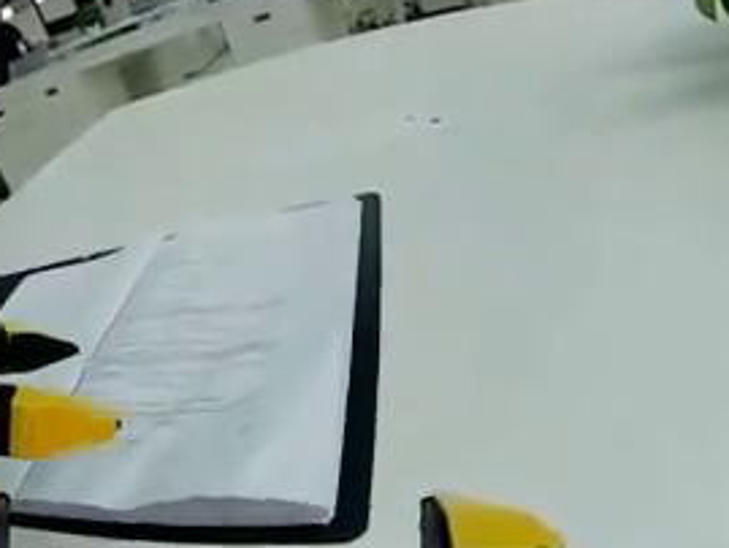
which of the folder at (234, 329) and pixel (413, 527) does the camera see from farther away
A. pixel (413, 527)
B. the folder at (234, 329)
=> B. the folder at (234, 329)
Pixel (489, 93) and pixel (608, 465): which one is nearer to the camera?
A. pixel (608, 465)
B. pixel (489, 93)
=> A. pixel (608, 465)
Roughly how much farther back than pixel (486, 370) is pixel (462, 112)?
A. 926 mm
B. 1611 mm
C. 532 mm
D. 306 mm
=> D. 306 mm
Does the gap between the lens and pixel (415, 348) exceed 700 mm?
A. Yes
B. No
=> B. No
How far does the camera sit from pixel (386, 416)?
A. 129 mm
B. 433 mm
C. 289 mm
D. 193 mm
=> C. 289 mm
